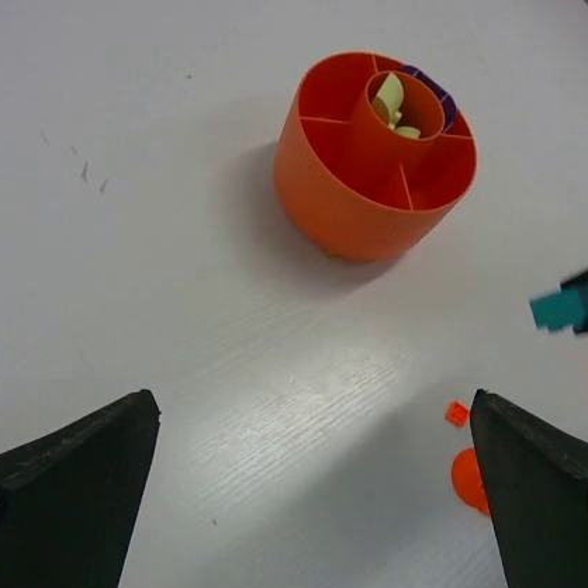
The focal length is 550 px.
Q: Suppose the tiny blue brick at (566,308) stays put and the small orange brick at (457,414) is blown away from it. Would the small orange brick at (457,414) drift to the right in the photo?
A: no
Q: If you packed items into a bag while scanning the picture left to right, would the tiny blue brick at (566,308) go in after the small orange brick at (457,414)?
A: yes
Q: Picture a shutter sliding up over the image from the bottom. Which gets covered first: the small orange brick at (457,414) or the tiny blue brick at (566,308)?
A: the small orange brick
